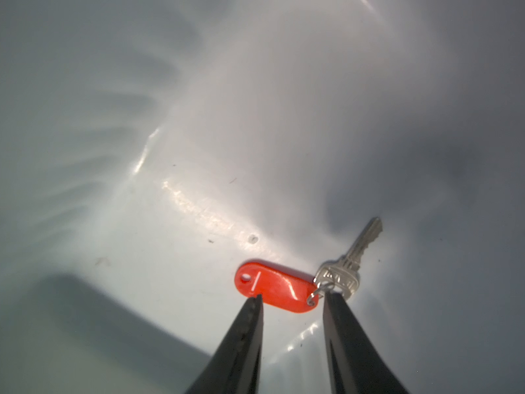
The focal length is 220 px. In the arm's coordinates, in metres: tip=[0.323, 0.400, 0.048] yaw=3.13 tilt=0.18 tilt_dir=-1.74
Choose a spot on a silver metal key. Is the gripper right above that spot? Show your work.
Silver metal key: at (345, 274)
Where the gripper would land: (296, 271)
Error right in the image ≈ 0.027 m
Error up in the image ≈ -0.001 m
Image right, in the arm's axes = (cos(yaw), sin(yaw)) = (cos(3.13), sin(3.13)) = (-1.000, 0.012)
Image up, in the arm's axes = (-sin(yaw), cos(yaw)) = (-0.012, -1.000)
Move = error right × image right + error up × image up = 0.027 × (-1.000, 0.012) + (-0.001) × (-0.012, -1.000) = (-0.027, 0.001) m
New position = tip + move = (0.323, 0.400) + (-0.027, 0.001) = (0.296, 0.401) m
Length of the move = √((-0.027)² + 0.001²) = 0.027 m
Lined up (within 0.02 m)? 0.027 ≥ 0.02, so no
